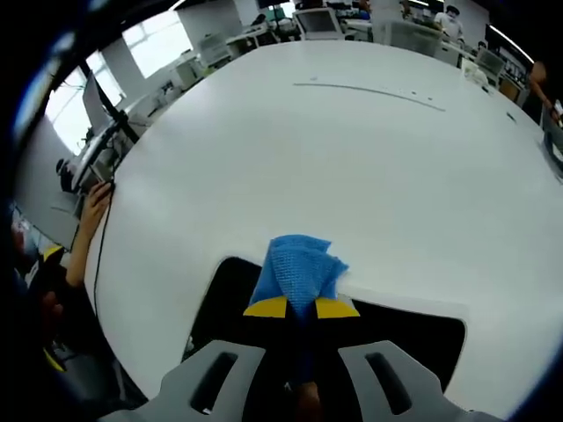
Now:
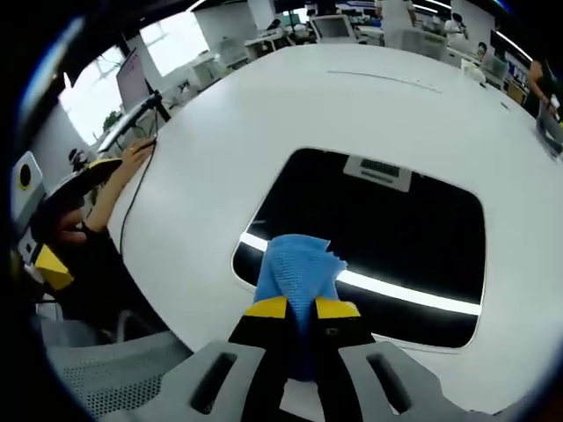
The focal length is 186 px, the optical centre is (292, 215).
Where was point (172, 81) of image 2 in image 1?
[155, 83]
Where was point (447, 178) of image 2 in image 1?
[431, 299]
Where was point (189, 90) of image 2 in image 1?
[173, 91]
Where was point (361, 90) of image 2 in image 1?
[333, 119]
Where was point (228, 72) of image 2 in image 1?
[209, 72]
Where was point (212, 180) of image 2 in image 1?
[150, 278]
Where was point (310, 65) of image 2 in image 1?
[277, 74]
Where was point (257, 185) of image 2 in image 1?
[187, 302]
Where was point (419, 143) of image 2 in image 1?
[405, 237]
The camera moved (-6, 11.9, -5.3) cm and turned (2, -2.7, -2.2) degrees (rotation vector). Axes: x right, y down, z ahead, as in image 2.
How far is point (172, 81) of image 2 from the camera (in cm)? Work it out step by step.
In image 1: (155, 83)
Lens distortion: too large to triangulate
Estimated depth ≈ 287.1 cm
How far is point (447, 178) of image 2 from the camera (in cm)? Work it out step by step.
In image 1: (431, 299)
Lens distortion: too large to triangulate
Estimated depth ≈ 15.3 cm
